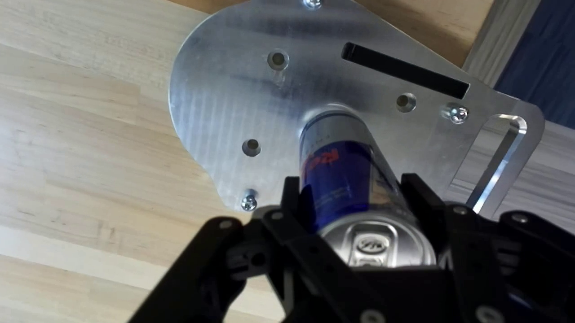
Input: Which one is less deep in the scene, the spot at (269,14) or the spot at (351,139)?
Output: The closer one is the spot at (351,139).
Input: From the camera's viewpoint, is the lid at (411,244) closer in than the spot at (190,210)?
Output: yes
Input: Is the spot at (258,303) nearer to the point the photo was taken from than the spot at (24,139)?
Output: no
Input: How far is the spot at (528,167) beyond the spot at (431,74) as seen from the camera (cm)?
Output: Looks like 83.6 cm.
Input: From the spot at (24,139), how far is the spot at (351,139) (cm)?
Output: About 27.6 cm.
